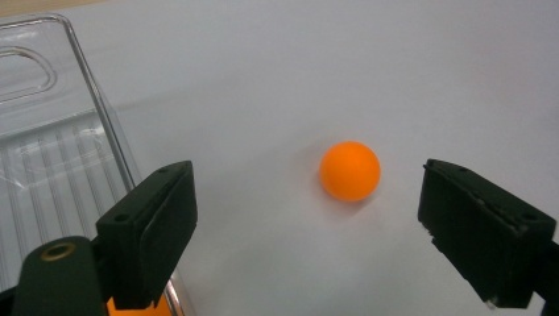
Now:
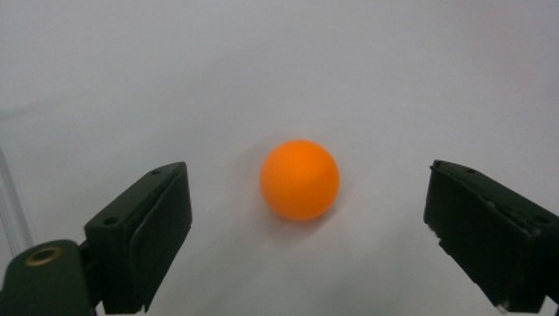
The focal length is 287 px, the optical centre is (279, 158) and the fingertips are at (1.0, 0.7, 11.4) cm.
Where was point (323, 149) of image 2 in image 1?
[369, 149]
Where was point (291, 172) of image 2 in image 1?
[346, 164]
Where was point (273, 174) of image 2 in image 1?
[329, 167]
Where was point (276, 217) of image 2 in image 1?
[328, 201]
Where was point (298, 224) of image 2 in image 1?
[345, 207]
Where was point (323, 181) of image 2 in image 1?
[367, 173]
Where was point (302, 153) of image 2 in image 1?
[352, 151]
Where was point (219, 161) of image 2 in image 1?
[282, 155]
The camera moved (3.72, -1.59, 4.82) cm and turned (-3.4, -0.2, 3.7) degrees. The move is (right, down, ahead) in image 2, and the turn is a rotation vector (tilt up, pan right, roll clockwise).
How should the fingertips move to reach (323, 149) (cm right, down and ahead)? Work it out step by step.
In image 1: (369, 149)
Lens distortion: small
Without the rotation = (369, 149) rotated by (3.4, 0.2, -3.7) degrees = (369, 126)
Parallax in x = 369 - 323 = 46 px
Pixels from centre = 369 - 279 = 90 px
Depth = (focal length · move right - pixels from centre · move ahead) / parallax = (287 · 3.72 - 90 · 4.82) / 46 = (1067.64 - 433.8) / 46 = 633.84 / 46 = 13.8 cm
Right of the camera = (x - centre x) · depth / focal length = (323 - 279) · 13.8 / 287 = 2.1 cm
Down from the camera = (y - centre y) · depth / focal length = (149 - 158) · 13.8 / 287 = -0.4 cm
From the fingertips = (right, down, depth) - fingertips = (2.1, -0.4, 13.8) - (1.0, 0.7, 11.4) = (1.1, -1.1, 2.4) cm
Between the fingers? no
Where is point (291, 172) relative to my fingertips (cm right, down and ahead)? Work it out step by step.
In image 1: (346, 164)
Lens distortion: small
Without the rotation = (346, 164) rotated by (3.4, 0.2, -3.7) degrees = (347, 143)
Parallax in x = 347 - 291 = 56 px
Pixels from centre = 347 - 279 = 68 px
Depth = (focal length · move right - pixels from centre · move ahead) / parallax = (287 · 3.72 - 68 · 4.82) / 56 = (1067.64 - 327.76) / 56 = 739.88 / 56 = 13.2 cm
Right of the camera = (x - centre x) · depth / focal length = (291 - 279) · 13.2 / 287 = 0.6 cm
Down from the camera = (y - centre y) · depth / focal length = (172 - 158) · 13.2 / 287 = 0.6 cm
From the fingertips = (right, down, depth) - fingertips = (0.6, 0.6, 13.2) - (1.0, 0.7, 11.4) = (-0.4, -0.1, 1.8) cm
Between the fingers? no
